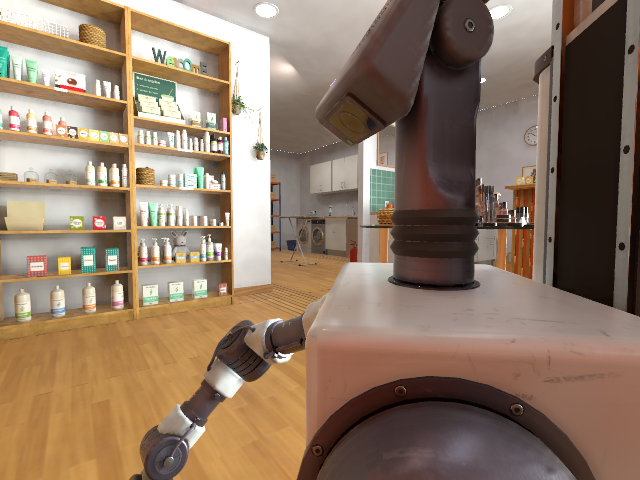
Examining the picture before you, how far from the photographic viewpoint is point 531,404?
133mm

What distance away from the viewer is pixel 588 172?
0.789 feet

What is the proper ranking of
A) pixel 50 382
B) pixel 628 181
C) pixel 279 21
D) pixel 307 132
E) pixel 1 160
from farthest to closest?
pixel 307 132 → pixel 279 21 → pixel 1 160 → pixel 50 382 → pixel 628 181

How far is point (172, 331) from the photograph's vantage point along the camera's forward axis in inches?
89.65

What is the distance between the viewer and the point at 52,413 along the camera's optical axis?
51.15 inches

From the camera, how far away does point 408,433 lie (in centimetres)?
11.7

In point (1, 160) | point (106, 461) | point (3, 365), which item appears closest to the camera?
point (106, 461)

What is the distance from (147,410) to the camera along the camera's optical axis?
1.321m

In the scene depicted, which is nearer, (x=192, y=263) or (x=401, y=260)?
(x=401, y=260)

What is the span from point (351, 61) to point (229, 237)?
2938mm

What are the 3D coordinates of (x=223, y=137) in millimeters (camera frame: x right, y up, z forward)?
(-905, 961, 3053)

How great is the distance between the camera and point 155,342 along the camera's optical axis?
206.8 cm

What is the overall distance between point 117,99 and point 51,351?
1774 millimetres

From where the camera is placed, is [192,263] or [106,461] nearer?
[106,461]

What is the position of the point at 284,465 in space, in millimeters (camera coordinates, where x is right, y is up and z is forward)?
(-112, -709, 1023)

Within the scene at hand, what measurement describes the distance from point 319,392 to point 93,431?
1.472 meters

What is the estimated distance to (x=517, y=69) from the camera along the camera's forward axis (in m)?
4.163

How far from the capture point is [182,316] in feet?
8.662

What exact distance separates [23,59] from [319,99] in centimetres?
368.7

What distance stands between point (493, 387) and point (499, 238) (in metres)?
1.974

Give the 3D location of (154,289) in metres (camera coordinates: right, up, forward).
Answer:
(-1.356, -0.405, 2.668)

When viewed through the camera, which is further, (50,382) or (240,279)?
(240,279)

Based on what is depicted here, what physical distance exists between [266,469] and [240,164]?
2818 mm
